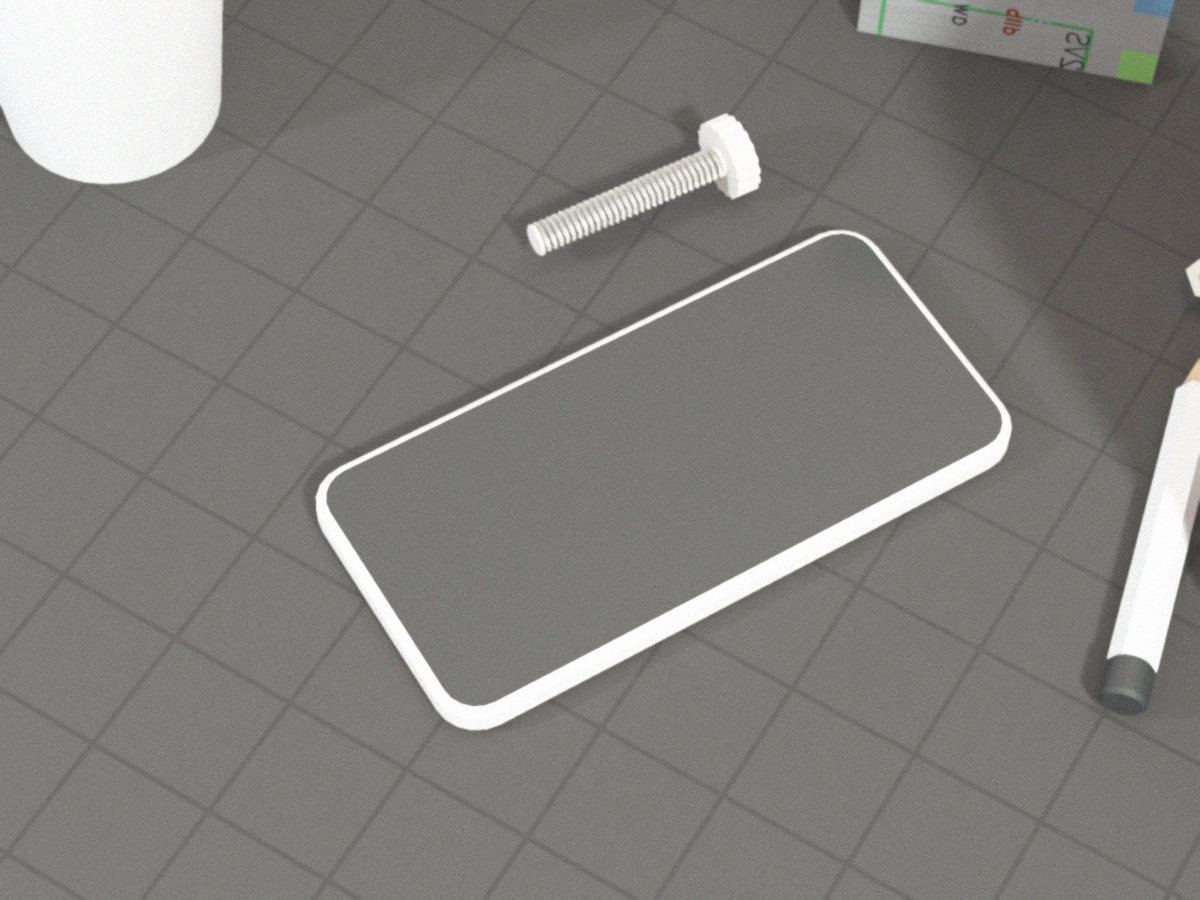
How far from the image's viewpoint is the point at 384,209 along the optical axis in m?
0.712

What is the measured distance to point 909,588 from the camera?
0.659m

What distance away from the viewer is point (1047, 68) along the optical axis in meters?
0.739

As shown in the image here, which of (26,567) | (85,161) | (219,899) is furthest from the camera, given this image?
(85,161)

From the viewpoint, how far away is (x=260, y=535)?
2.177ft

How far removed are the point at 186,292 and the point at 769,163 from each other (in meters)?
0.143

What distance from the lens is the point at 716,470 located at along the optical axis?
66.5 cm

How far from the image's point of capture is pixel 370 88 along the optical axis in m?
0.732

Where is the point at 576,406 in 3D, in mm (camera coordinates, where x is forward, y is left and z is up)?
(673, 5, 10)

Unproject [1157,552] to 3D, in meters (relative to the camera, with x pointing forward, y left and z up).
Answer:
(0.654, -0.121, -0.022)

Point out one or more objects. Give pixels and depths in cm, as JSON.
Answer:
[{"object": "phone", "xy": [658, 476], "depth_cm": 66.4}]

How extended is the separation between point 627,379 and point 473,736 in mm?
93

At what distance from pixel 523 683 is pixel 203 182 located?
6.26 inches

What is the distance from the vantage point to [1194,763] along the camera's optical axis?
638mm

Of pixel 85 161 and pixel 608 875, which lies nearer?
pixel 608 875

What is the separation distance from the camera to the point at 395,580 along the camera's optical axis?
649mm

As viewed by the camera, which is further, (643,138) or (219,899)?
(643,138)

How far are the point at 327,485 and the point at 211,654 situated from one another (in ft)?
0.149
